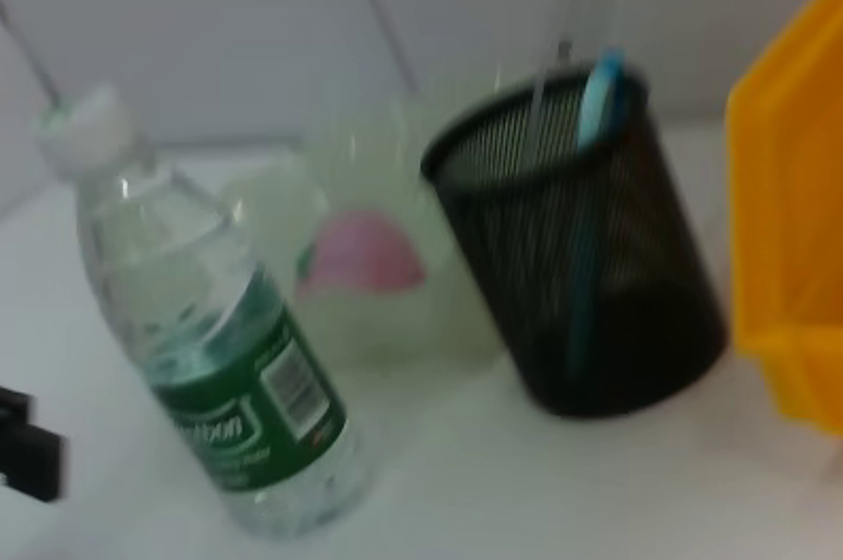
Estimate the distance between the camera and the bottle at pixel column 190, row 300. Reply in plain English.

43.9 cm, roughly.

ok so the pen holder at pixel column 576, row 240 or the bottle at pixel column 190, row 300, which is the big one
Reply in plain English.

bigger is the bottle

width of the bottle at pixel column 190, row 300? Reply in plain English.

My estimate is 5.6 cm.

